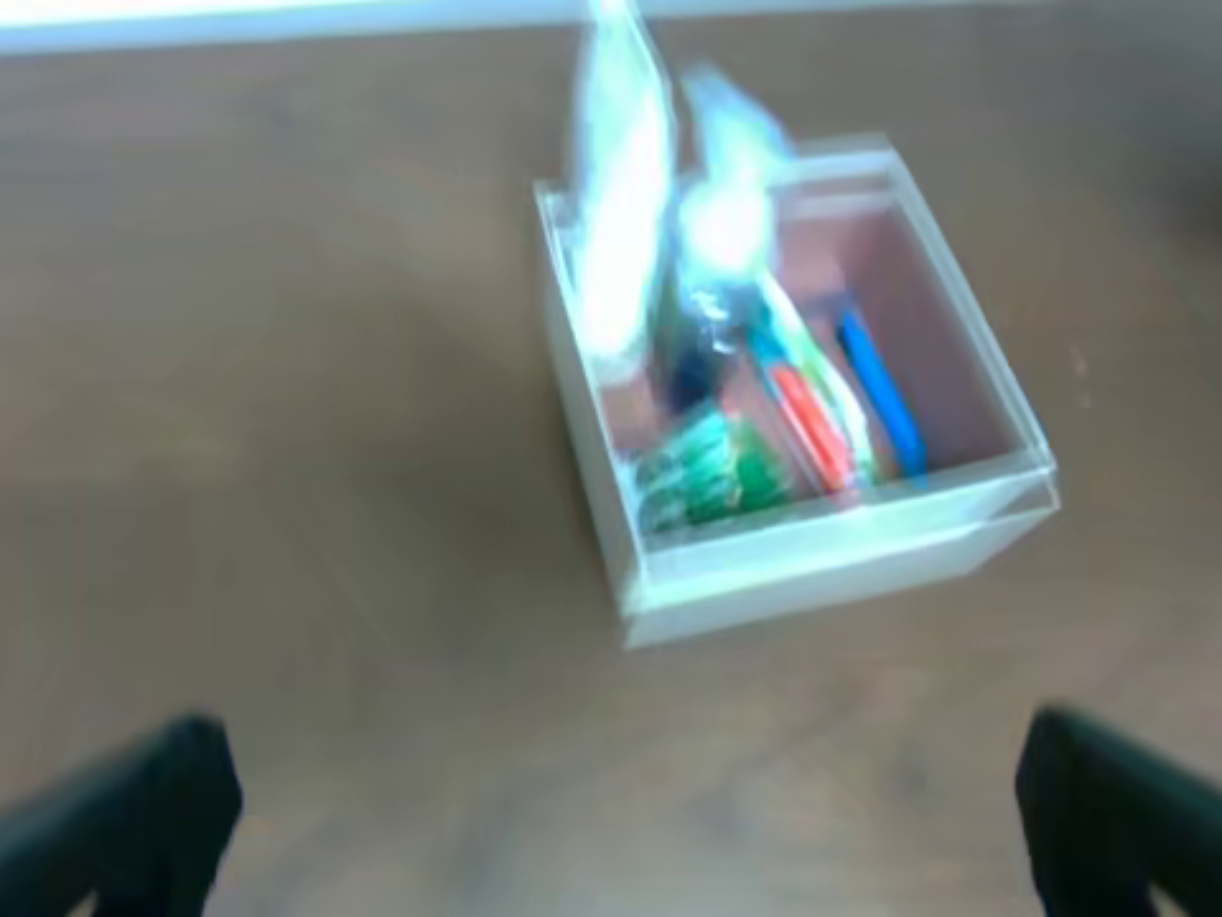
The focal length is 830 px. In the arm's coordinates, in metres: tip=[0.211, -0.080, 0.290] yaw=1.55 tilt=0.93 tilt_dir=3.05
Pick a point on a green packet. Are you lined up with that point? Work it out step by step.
Green packet: pixel (711, 475)
Where the gripper would land if lowered straight down: (532, 849)
Gap right in the picture: about 0.078 m
Gap up in the picture: about 0.166 m
Picture right, in the arm's axes = (cos(yaw), sin(yaw)) = (cos(1.55), sin(1.55)) = (0.021, 1.000)
Picture up, in the arm's axes = (-sin(yaw), cos(yaw)) = (-1.000, 0.021)
Move = gap right * picture right + gap up * picture up = 0.078 * (0.021, 1.000) + 0.166 * (-1.000, 0.021) = (-0.164, 0.081) m
Goal = tip + move = (0.211, -0.080) + (-0.164, 0.081) = (0.047, 0.001) m
Distance to move = sqrt((-0.164)^2 + 0.081^2) = 0.183 m
Lined up (within 0.02 m)? 0.183 >= 0.02, so no
